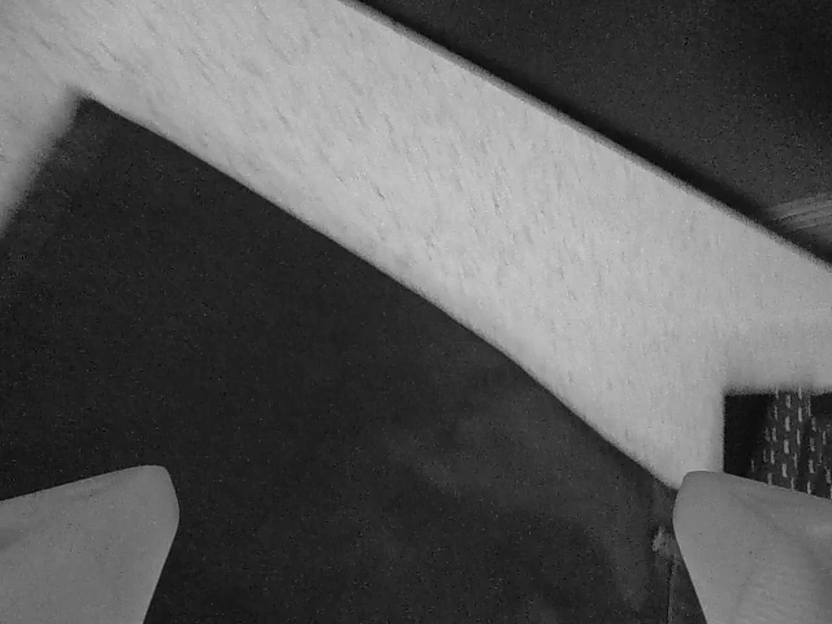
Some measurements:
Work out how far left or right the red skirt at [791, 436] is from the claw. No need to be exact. 12 in to the right
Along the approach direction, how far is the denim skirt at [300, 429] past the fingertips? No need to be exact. 5 in
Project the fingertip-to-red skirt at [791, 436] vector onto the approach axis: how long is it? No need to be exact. 10 in
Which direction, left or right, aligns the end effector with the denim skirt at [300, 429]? Left
